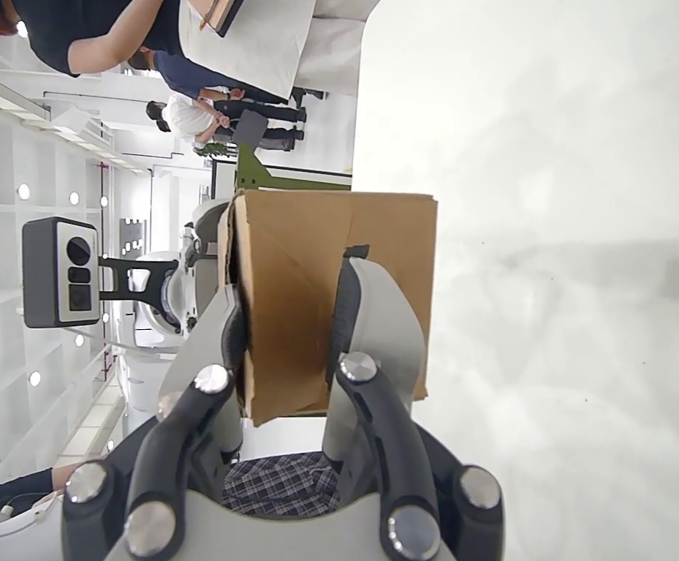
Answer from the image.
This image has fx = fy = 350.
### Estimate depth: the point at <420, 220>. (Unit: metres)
0.138 metres

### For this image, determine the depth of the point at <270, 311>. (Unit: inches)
4.7 inches

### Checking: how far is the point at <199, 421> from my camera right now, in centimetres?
7.4 centimetres

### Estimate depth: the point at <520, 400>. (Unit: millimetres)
252 millimetres

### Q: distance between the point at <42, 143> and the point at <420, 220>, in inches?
252.7 inches

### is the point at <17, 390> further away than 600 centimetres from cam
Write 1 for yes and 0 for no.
0

